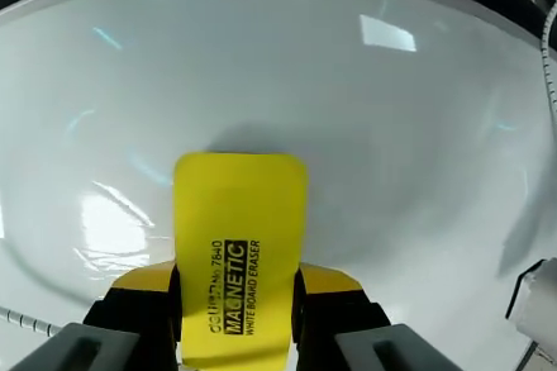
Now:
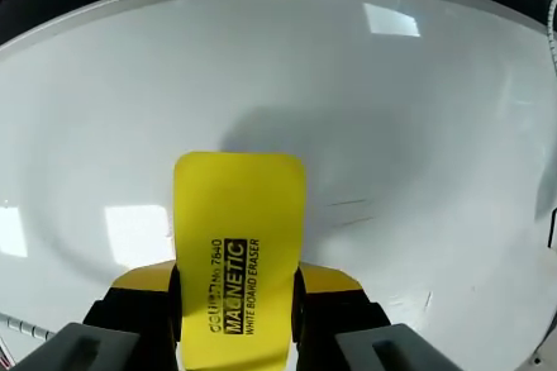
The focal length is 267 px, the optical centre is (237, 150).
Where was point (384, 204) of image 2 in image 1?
hidden
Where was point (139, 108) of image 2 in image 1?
[10, 114]
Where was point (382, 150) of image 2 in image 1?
hidden
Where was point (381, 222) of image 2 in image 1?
hidden
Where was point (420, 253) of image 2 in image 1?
hidden
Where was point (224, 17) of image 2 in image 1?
[82, 22]
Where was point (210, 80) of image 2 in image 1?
[58, 90]
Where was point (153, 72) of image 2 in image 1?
[22, 81]
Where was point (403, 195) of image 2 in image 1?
hidden
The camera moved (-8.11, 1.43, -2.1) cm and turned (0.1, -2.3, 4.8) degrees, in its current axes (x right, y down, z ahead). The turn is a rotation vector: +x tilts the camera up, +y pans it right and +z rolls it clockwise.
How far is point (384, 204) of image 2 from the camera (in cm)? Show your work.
Same point in image 1: hidden, so can't triangulate
Depth by eye: about 14.2 cm
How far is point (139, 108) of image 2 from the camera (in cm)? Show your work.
Same point in image 1: (10, 114)
Lens distortion: too large to triangulate
Depth by eye: about 14.8 cm
